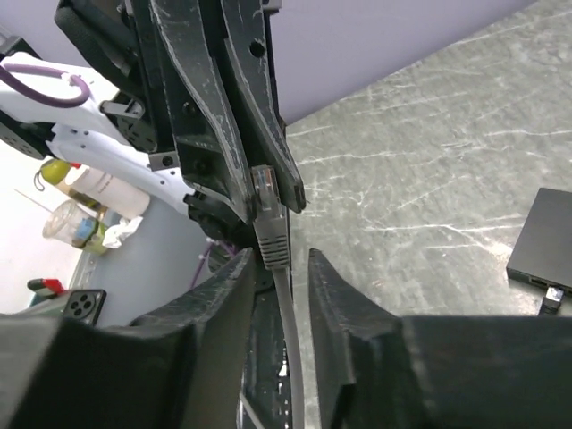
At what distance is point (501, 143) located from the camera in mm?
447

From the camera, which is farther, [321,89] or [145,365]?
[321,89]

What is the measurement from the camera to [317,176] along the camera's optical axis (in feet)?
1.944

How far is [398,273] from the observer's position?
0.427m

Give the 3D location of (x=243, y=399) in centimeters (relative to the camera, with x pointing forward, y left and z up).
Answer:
(43.8, 6.2, -23.5)

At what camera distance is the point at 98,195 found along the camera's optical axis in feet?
2.472

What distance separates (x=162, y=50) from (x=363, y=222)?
1.230 feet

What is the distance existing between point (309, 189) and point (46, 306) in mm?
658

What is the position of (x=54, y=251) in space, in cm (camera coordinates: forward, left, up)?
(93.9, 64.4, -10.5)

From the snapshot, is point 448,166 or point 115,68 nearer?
point 115,68

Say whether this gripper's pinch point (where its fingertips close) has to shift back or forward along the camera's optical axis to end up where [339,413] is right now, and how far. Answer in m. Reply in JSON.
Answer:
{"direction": "back", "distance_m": 0.087}

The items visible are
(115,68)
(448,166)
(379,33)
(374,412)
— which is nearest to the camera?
(374,412)

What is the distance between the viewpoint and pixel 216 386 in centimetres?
7.6

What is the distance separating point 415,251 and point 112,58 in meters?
0.368

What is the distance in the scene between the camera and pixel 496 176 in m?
0.428

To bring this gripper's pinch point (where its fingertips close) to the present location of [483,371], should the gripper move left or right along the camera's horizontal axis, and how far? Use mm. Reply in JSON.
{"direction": "right", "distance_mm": 22}

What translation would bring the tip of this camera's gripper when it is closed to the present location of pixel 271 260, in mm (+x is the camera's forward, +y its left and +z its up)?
(1, 4, -2)

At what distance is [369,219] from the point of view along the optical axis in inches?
19.34

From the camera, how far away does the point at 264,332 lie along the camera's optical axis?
47.7 cm

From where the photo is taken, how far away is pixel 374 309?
0.274 feet

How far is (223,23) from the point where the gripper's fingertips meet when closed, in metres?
0.111

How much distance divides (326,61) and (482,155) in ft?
1.124

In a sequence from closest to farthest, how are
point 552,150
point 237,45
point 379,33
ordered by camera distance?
1. point 237,45
2. point 552,150
3. point 379,33

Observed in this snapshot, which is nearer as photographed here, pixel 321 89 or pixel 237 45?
pixel 237 45

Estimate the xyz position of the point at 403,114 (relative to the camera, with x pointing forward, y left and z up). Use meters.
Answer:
(0.568, -0.179, 0.158)

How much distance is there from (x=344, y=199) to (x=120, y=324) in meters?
0.474

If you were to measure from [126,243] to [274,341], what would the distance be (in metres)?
0.498
